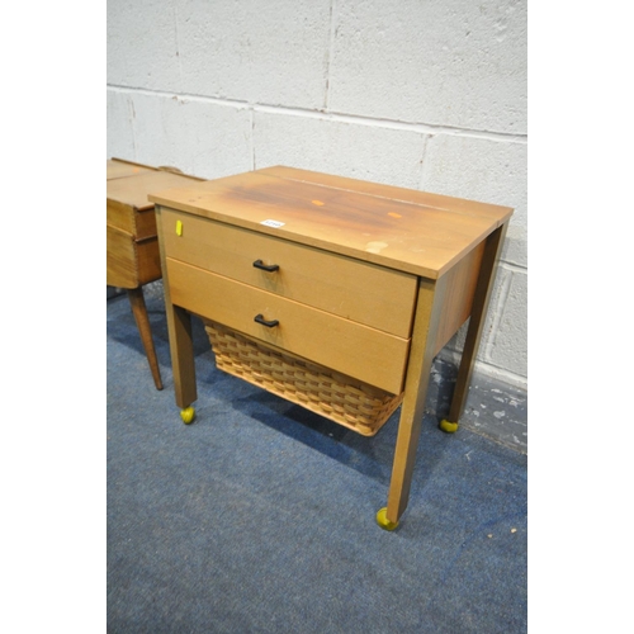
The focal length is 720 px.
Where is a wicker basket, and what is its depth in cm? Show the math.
Location: (302, 382)
Endpoints: (206, 329), (388, 417)
Apparent span = sqrt((388 - 206)^2 + (417 - 329)^2) = 202 px
Real span ≈ 38.9 cm
Distance from the camera = focal length * real span / apparent span = 720 * 38.9 / 202 = 138.7 cm
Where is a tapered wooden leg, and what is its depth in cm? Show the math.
Location: (415, 397)
Endpoints: (389, 529), (433, 280)
Apparent span = sqrt((433 - 389)^2 + (529 - 280)^2) = 253 px
Real span ≈ 41.2 cm
Distance from the camera = focal length * real span / apparent span = 720 * 41.2 / 253 = 117.2 cm
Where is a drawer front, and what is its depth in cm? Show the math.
Location: (296, 271)
Endpoints: (164, 228), (412, 310)
Apparent span = sqrt((412 - 164)^2 + (310 - 228)^2) = 261 px
Real span ≈ 43.6 cm
Distance from the camera = focal length * real span / apparent span = 720 * 43.6 / 261 = 120.3 cm
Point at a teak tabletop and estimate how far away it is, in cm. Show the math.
Location: (345, 216)
Endpoints: (155, 193), (502, 223)
Apparent span = sqrt((502 - 155)^2 + (223 - 193)^2) = 348 px
Real span ≈ 61.8 cm
Distance from the camera = focal length * real span / apparent span = 720 * 61.8 / 348 = 127.9 cm
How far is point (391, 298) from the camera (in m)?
1.115
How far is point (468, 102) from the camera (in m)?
1.398
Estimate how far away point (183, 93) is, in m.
1.867
